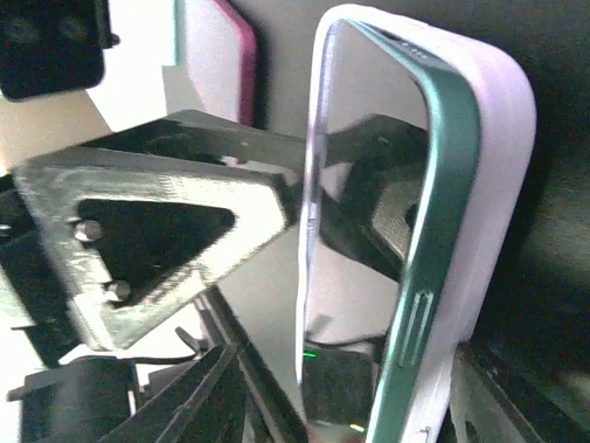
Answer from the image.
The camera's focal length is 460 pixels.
**Robot self-check: advance 40 centimetres in gripper direction; still short of the pink phone? True or false?**
false

**aim check on the pink phone, tolerance 4.4 centimetres
True or false?**
false

